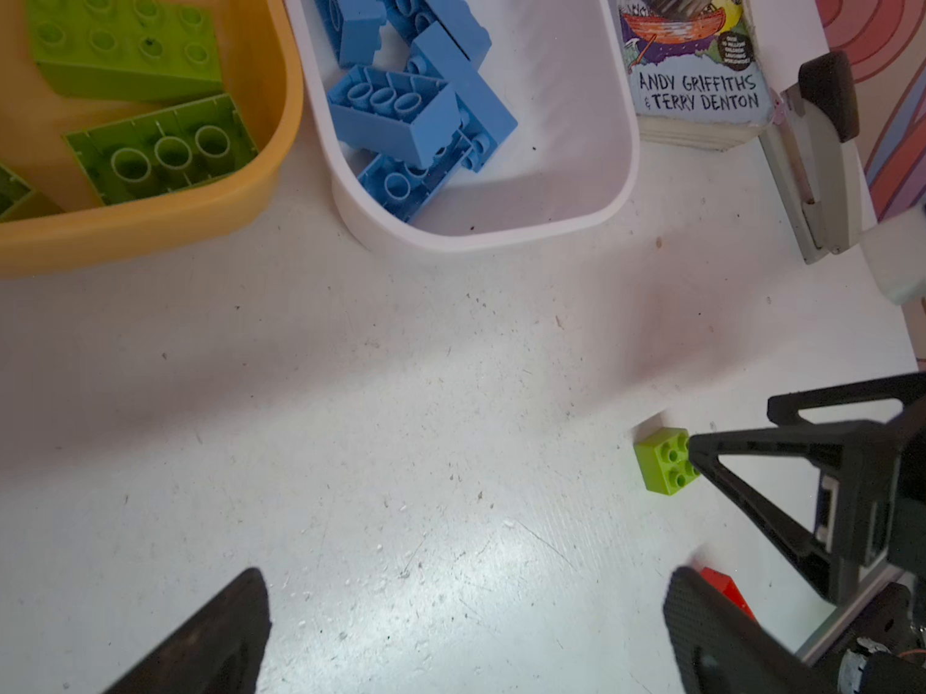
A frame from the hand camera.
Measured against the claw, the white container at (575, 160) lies right.
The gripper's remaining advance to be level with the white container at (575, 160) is 21 centimeters.
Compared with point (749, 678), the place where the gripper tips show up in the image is higher.
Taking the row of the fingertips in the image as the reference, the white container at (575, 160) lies above it.
